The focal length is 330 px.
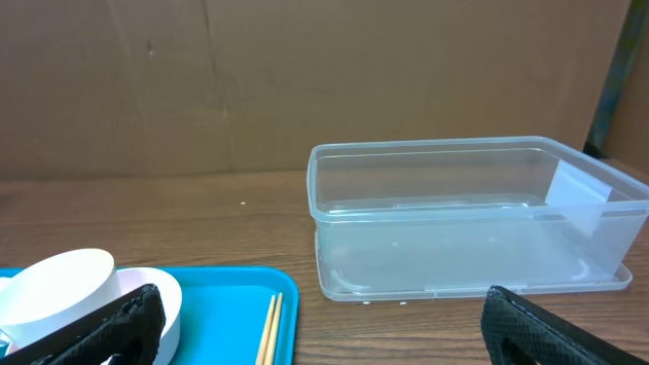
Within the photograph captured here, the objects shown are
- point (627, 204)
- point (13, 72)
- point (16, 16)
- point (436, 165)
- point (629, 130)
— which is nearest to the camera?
point (627, 204)

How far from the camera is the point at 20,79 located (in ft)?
1.81

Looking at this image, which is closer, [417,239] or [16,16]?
[417,239]

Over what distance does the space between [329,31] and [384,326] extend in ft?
1.43

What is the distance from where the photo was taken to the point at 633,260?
1.237ft

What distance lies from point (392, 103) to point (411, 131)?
66 millimetres

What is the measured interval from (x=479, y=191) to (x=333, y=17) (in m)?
0.34

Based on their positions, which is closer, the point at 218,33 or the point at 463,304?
the point at 463,304

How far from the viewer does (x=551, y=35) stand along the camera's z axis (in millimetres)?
540

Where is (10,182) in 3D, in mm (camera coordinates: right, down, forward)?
(-613, 0, 640)

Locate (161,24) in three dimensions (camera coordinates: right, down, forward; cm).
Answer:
(-25.5, -24.9, 51.6)

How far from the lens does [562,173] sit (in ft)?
1.35

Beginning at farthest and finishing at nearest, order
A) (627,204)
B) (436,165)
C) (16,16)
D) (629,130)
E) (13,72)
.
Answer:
(629,130) > (13,72) > (16,16) > (436,165) > (627,204)

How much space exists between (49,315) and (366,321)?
0.24m

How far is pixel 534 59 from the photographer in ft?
1.82

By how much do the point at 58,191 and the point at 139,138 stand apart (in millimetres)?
174

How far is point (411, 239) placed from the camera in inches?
11.75

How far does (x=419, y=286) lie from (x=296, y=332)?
12.8 centimetres

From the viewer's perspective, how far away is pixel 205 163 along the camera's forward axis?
63.2 centimetres

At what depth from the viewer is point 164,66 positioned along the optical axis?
0.55 metres

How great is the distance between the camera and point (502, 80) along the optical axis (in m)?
0.57

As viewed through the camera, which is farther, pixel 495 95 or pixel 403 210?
pixel 495 95

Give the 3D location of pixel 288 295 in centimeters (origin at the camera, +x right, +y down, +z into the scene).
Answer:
(-3.6, 11.3, 33.3)
